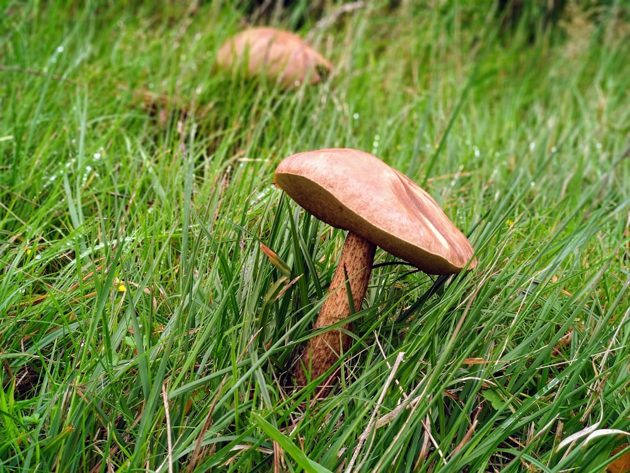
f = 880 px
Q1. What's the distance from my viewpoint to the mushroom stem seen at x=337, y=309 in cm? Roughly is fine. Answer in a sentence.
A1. The mushroom stem seen at x=337, y=309 sits about 50 cm away.

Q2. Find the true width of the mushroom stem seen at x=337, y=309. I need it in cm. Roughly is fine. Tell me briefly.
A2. 2 cm or so.

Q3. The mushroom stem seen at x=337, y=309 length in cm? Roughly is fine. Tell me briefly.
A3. Best guess, 9 cm.

